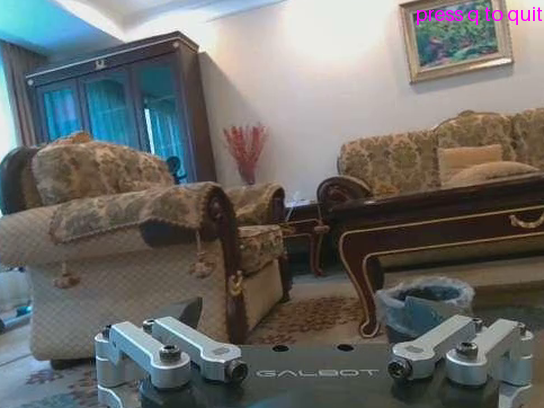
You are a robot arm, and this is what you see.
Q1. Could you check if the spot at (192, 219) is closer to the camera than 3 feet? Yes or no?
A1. No

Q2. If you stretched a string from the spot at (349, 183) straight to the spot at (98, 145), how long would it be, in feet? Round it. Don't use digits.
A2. Five feet

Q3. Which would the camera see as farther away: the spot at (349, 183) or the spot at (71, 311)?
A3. The spot at (349, 183)

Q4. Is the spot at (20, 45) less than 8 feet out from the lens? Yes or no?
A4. No

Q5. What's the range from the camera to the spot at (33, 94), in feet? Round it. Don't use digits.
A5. Fourteen feet

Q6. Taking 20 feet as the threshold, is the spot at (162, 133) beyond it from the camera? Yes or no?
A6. No

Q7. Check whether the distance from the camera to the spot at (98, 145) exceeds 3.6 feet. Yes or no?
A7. Yes

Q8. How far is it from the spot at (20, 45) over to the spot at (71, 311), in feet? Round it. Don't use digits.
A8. Eleven feet

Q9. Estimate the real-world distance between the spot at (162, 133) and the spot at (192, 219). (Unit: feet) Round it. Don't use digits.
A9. Eight feet

